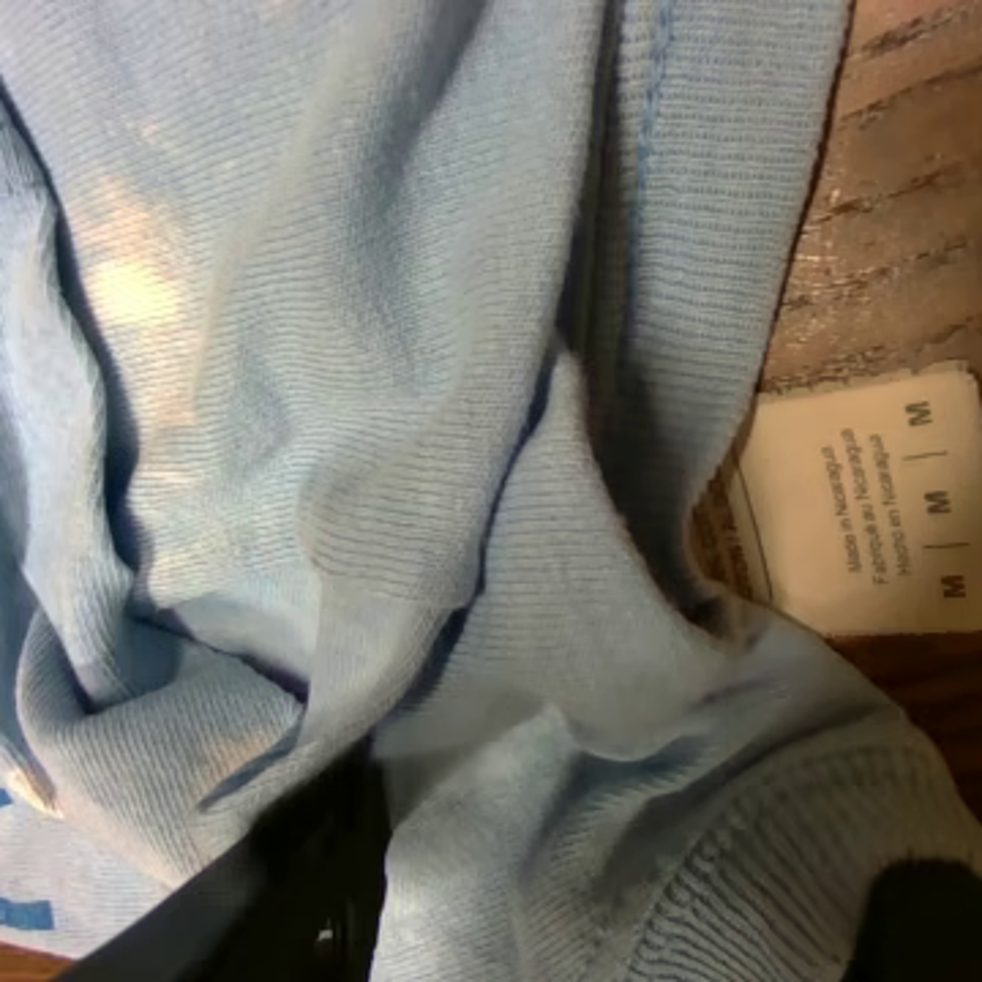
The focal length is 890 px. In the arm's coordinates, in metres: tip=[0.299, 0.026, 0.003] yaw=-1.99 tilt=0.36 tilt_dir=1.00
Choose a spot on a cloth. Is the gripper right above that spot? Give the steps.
Cloth: at (252, 298)
Spot straight below the gripper: (585, 812)
Offset right in the image ≈ -0.033 m
Offset up in the image ≈ 0.052 m
Image right, in the arm's axes = (cos(yaw), sin(yaw)) = (cos(-1.99), sin(-1.99)) = (-0.407, -0.913)
Image up, in the arm's axes = (-sin(yaw), cos(yaw)) = (0.913, -0.407)
Move = offset right × image right + offset up × image up = -0.033 × (-0.407, -0.913) + 0.052 × (0.913, -0.407) = (0.061, 0.009) m
Target = tip + move = (0.299, 0.026) + (0.061, 0.009) = (0.360, 0.035) m
Distance to move = √(0.061² + 0.009²) = 0.062 m
Lined up (within 0.02 m)? 0.062 ≥ 0.02, so no
